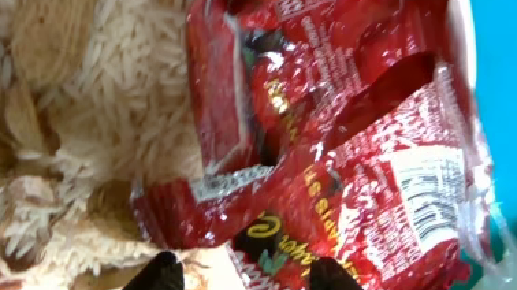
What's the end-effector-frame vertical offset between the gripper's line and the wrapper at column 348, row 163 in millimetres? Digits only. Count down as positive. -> -25
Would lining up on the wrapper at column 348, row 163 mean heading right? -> Yes.
